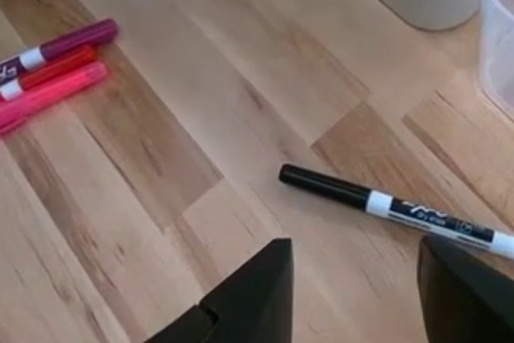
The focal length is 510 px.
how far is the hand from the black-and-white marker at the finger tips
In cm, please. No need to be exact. The fingertips are 14 cm from the black-and-white marker.
